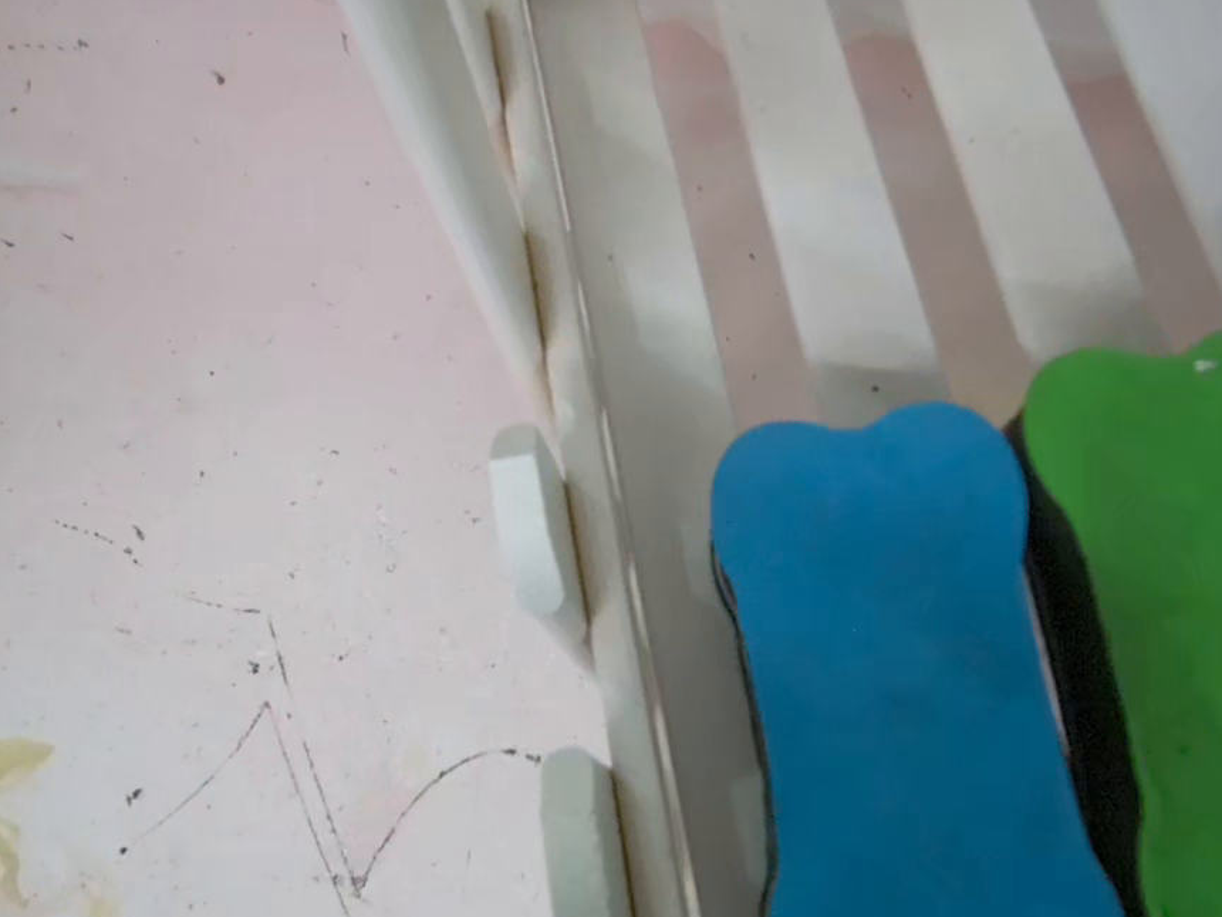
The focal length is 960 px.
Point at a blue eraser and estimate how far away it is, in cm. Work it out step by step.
Pixel: (904, 722)
Edges: (765, 769), (1061, 728)
Apparent size = √((1061 − 765)² + (769 − 728)²) = 299 px
True size ≈ 3.3 cm
Distance = focal length × true size ÷ apparent size = 960 × 3.3 ÷ 299 = 10.6 cm
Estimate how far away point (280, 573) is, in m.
0.29
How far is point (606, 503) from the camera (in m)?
0.13
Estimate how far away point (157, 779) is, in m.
0.28
